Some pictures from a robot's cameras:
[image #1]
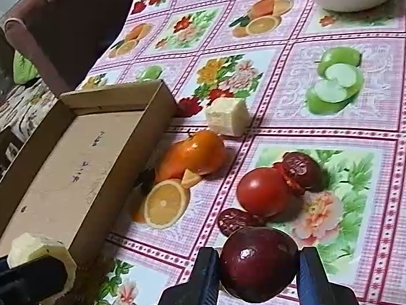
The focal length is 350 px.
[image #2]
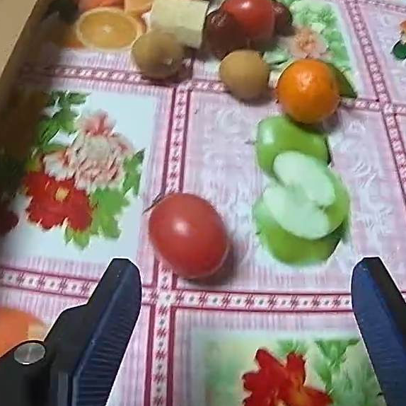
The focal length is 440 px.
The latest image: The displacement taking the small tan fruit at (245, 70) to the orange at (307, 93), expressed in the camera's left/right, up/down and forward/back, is 32 mm right, 13 mm down and 10 mm back.
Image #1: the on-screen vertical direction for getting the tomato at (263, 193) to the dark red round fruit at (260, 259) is down
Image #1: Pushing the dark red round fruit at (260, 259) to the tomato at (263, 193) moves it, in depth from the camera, farther
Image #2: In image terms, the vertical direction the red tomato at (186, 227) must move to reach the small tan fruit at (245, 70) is up.
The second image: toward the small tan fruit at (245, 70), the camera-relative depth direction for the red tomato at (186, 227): farther
